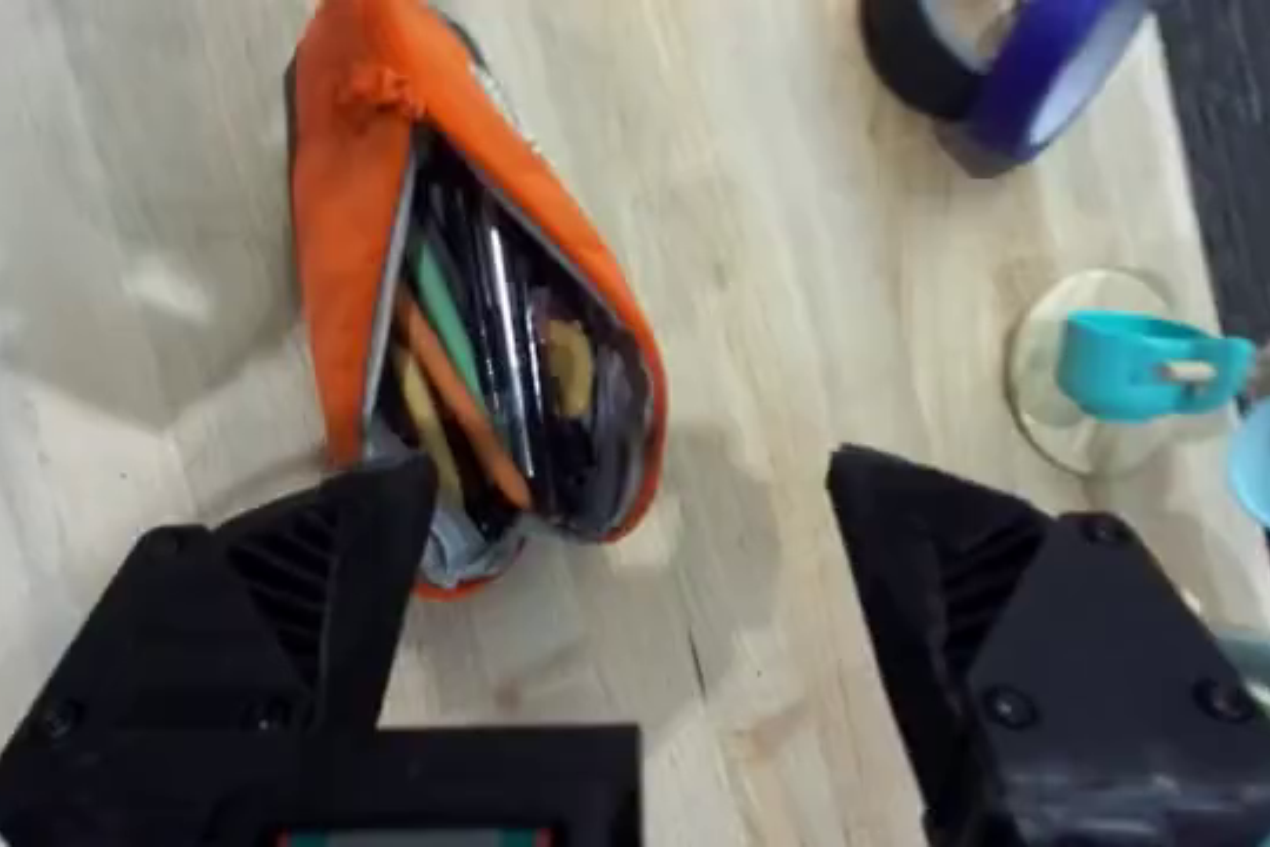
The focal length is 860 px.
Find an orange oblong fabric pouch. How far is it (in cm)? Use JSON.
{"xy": [398, 121], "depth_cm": 26.9}
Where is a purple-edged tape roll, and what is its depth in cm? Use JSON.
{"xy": [1017, 102], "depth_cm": 35.4}
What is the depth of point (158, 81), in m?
0.339
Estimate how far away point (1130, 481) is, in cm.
43.5
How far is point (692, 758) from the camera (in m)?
0.386
